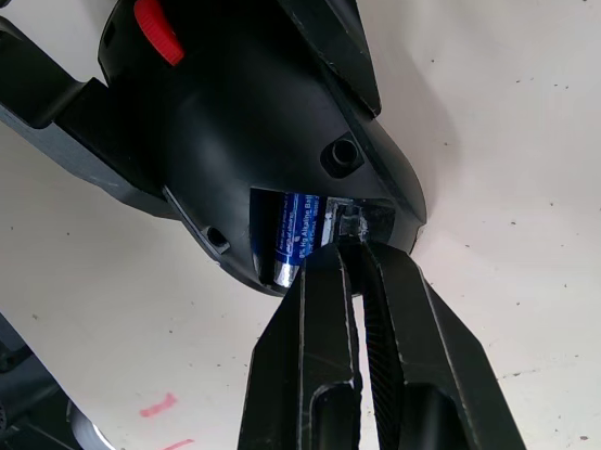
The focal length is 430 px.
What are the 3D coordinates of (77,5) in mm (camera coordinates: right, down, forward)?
(-69, -68, 130)

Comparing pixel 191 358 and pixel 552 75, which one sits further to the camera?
pixel 191 358

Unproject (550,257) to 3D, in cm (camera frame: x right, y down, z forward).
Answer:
(7.4, 1.0, 12.2)

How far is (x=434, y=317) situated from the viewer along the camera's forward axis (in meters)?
0.069

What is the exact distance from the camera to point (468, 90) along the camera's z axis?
0.111 meters

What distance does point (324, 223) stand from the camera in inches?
4.31

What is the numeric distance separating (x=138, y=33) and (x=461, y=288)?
0.386 ft

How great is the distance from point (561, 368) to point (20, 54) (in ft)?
0.599

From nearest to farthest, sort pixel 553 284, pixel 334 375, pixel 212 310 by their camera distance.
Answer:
pixel 334 375
pixel 553 284
pixel 212 310

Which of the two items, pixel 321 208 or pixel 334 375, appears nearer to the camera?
pixel 334 375

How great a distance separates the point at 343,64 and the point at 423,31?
0.033 metres

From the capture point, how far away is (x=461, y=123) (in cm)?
11.5

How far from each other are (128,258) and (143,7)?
0.090 meters

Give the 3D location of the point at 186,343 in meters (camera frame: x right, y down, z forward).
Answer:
(-0.046, 0.047, 0.167)

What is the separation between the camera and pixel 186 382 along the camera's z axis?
0.576 ft

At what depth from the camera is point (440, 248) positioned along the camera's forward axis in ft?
0.424

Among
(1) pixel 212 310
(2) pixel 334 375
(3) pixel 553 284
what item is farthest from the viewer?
(1) pixel 212 310

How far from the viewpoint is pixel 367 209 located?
0.105 m

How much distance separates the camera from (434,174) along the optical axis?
0.399 feet

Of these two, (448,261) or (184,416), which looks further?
(184,416)

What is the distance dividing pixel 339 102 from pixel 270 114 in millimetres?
16

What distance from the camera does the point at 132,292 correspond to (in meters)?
0.163

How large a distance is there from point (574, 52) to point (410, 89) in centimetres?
4.1
